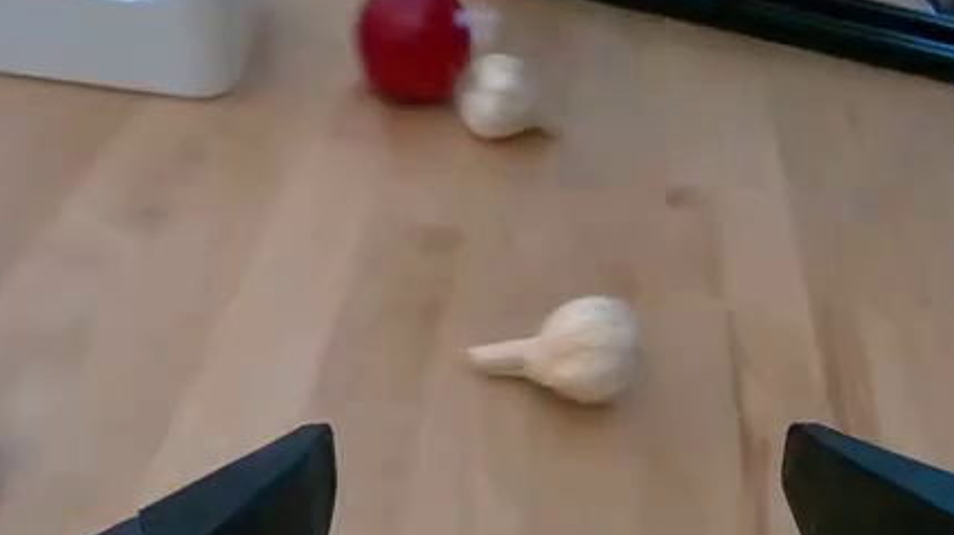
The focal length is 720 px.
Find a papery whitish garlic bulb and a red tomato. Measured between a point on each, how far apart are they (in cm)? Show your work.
Papery whitish garlic bulb: at (495, 89), depth ≈ 39.9 cm
Red tomato: at (411, 29), depth ≈ 39.8 cm
Offset across the image ≈ 5.7 cm
Depth offset = 39.9 - 39.8 = 0.1 cm
Total distance = sqrt(offset across the image^2 + depth offset^2) = sqrt(5.7^2 + 0.1^2) = 5.7 cm
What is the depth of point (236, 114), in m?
0.40
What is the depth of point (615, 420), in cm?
31.5
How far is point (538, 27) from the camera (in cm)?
51.7
